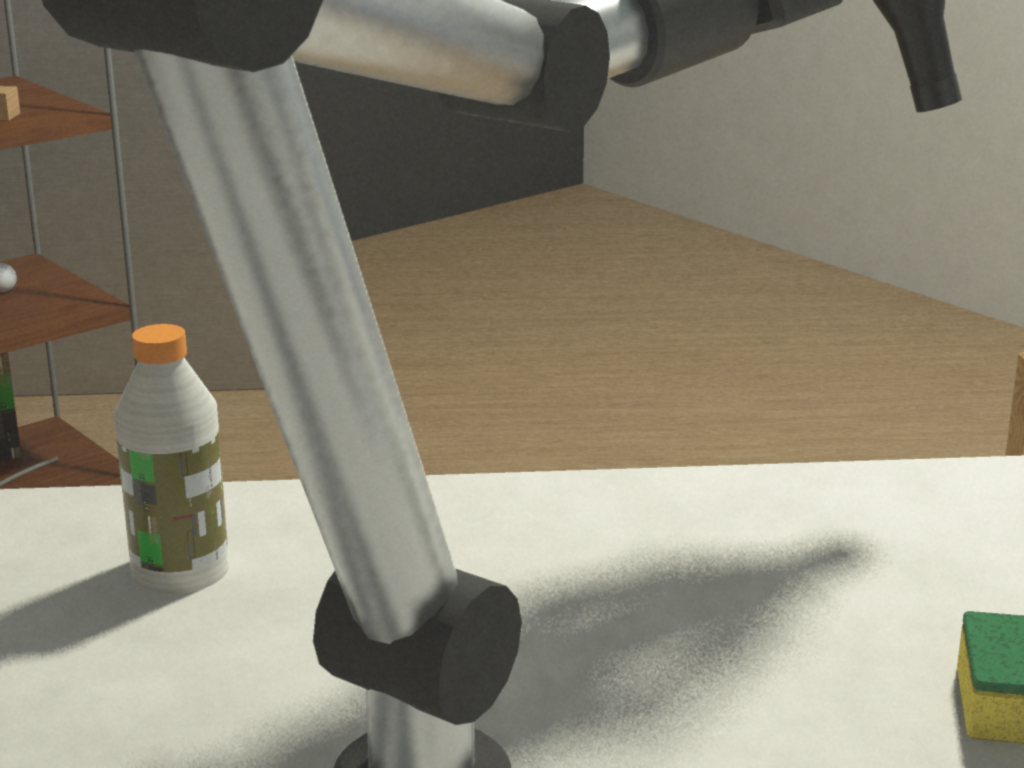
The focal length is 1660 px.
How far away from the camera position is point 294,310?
0.607 metres

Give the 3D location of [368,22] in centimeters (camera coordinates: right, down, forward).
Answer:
(-5.5, -13.8, 63.3)

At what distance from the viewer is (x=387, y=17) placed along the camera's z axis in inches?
25.50

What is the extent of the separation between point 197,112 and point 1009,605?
24.84 inches

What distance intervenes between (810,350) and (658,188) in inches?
40.03

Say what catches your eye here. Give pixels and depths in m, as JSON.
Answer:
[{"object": "bottle", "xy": [170, 469], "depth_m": 0.969}]

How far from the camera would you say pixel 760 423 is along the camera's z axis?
3.130m

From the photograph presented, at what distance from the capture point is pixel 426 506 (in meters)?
0.698

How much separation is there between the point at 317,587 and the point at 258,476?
76.73 inches

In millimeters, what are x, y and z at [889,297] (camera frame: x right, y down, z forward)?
(851, -195, 3750)

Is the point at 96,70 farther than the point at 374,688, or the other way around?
the point at 96,70

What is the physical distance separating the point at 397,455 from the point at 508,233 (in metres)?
3.528

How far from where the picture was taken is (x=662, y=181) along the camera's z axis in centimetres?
432.8

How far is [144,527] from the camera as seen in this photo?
0.987m

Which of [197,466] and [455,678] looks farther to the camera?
[197,466]

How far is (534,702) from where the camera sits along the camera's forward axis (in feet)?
2.942

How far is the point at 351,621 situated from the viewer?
739 mm

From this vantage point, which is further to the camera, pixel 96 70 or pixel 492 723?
pixel 96 70
